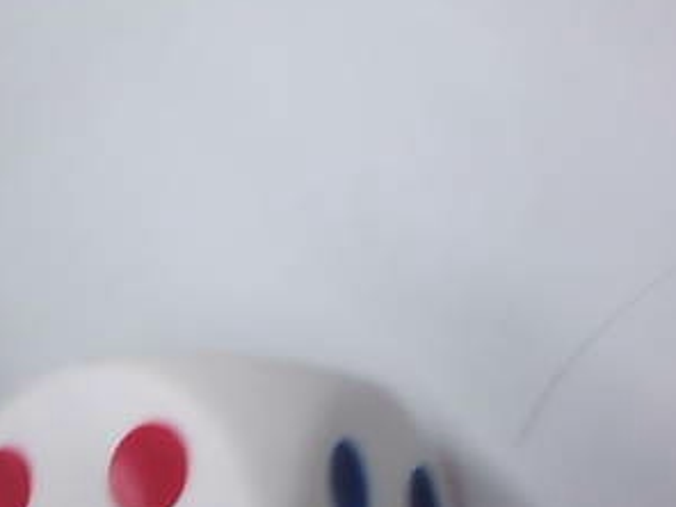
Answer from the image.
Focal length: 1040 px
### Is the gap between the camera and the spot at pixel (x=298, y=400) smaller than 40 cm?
Yes

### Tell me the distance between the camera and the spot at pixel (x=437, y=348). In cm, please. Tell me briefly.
24.6 cm, roughly.

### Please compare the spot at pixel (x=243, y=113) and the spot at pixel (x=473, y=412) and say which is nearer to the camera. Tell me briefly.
That would be the spot at pixel (x=473, y=412).

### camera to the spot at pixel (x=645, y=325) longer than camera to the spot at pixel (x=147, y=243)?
No

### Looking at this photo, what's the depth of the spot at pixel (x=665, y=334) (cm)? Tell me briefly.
It's 22.4 cm away.

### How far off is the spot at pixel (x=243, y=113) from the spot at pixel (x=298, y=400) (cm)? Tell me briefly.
About 13.7 cm, straight-line.

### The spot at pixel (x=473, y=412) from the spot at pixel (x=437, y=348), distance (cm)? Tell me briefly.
Close to 1.8 cm.

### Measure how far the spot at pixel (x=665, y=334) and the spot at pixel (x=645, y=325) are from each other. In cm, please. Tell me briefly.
About 0.5 cm.

